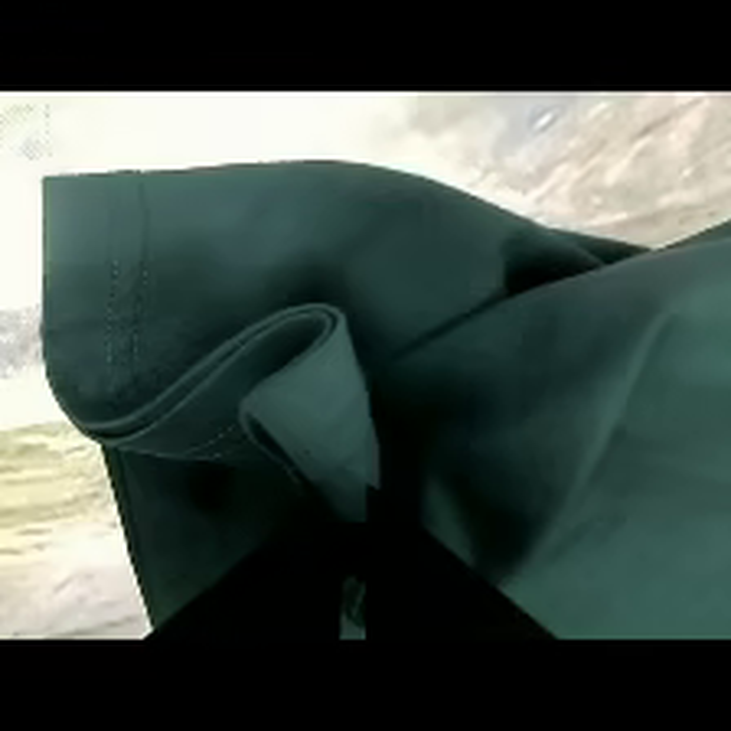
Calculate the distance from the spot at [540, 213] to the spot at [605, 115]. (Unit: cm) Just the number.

3.0

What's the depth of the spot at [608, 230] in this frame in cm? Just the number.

21.8

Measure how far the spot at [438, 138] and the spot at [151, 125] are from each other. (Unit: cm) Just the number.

7.0

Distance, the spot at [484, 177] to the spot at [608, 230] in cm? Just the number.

4.2

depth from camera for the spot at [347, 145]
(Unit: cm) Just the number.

18.9

